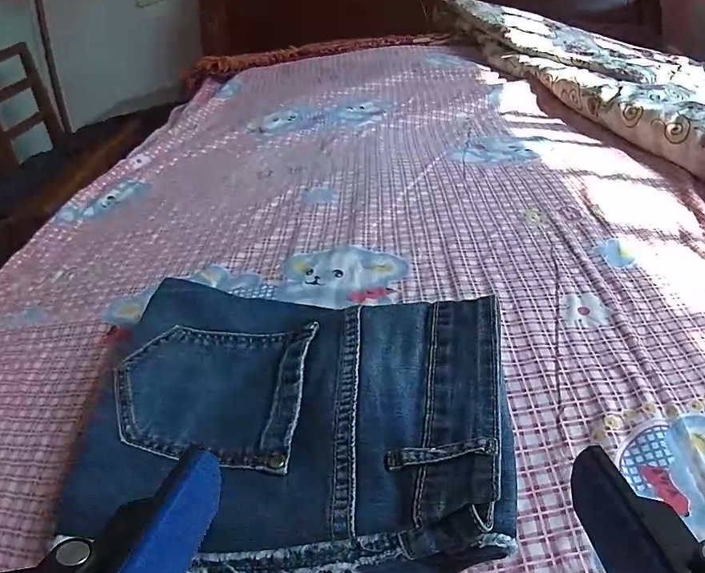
- depth at the surface at (x=674, y=20): 56.3 inches
- camera-to-surface at (x=91, y=438) distance: 10.6 inches
- the surface at (x=62, y=217) distance from viewpoint: 28.5 inches
- depth at the surface at (x=193, y=417): 11.3 inches
- Euclidean distance the surface at (x=246, y=29) to the surface at (x=689, y=369): 71.1 inches
